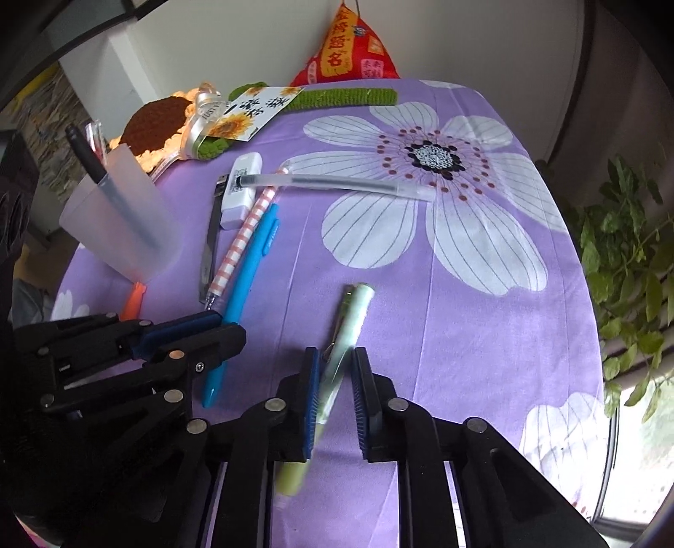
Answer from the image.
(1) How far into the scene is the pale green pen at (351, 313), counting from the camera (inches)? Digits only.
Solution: 5.2
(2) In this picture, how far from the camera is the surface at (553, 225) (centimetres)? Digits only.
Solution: 14.3
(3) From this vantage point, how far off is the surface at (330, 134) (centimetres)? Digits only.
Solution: 22.5
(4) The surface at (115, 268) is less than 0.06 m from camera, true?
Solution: nope
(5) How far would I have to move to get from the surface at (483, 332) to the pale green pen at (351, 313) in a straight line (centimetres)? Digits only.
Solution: 7.3
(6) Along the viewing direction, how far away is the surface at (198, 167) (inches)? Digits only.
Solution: 9.4
